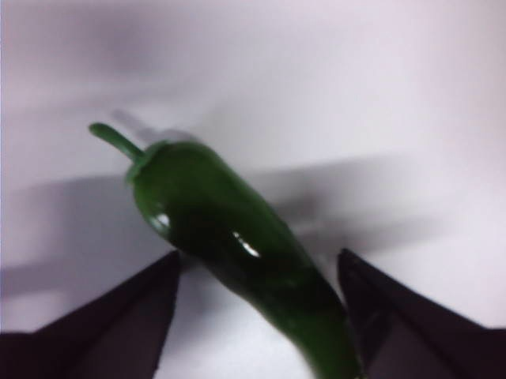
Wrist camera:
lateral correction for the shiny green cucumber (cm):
left: 1
